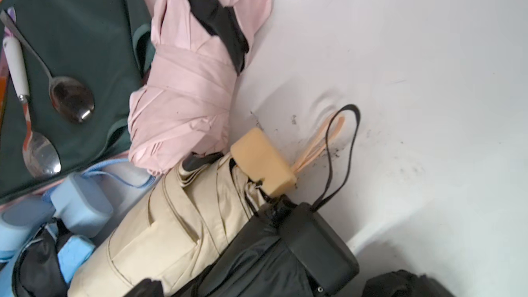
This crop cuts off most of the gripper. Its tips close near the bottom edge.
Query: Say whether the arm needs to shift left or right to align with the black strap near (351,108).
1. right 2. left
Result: 1. right
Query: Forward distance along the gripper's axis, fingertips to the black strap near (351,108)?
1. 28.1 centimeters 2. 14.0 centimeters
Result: 2. 14.0 centimeters
